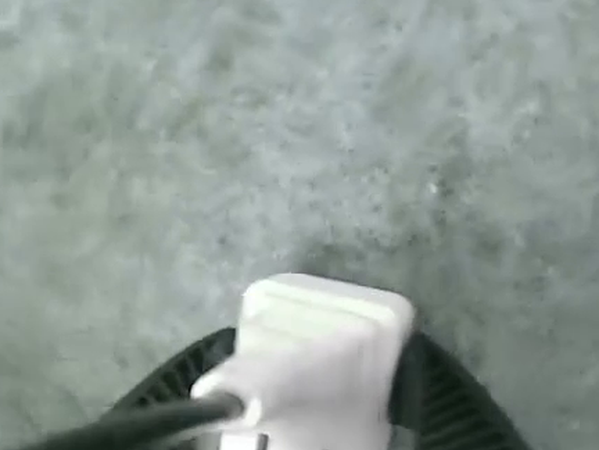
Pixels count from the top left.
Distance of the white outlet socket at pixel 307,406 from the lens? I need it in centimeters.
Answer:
10.2
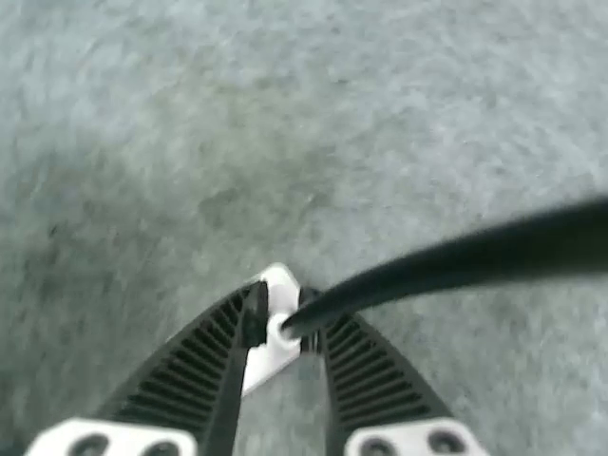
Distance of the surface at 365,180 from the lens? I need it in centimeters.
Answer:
17.5
